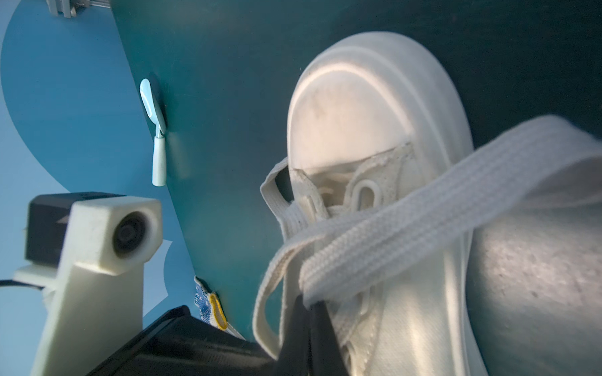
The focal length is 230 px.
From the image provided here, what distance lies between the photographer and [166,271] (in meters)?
0.596

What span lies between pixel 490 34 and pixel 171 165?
51.9 centimetres

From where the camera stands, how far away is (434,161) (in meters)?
0.081

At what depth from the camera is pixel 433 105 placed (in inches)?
3.25

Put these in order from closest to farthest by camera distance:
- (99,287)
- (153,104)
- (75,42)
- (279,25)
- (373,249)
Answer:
(373,249)
(99,287)
(279,25)
(153,104)
(75,42)

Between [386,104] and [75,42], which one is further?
[75,42]

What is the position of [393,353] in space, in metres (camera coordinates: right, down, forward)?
(0.037, 0.061, 0.092)

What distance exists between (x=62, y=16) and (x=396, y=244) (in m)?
0.728

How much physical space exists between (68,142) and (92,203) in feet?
1.770

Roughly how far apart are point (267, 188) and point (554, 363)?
201mm

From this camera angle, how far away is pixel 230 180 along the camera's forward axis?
295 mm

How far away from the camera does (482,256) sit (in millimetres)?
116

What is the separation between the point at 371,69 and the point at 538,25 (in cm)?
6.5

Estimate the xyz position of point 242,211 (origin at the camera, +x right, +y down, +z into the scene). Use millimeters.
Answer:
(-75, 27, 295)

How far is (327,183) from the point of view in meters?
0.108

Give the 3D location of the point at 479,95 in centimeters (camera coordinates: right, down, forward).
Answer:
(8.0, -3.9, 9.7)

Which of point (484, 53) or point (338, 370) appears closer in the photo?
point (338, 370)

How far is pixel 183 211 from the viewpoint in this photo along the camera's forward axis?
0.500 meters

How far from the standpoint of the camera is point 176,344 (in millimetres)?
109

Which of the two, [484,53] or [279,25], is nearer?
[484,53]

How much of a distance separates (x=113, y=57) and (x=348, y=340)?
67.7 cm

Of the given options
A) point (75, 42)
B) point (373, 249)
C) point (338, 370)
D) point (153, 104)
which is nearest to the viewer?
point (338, 370)

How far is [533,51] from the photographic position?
8.1cm
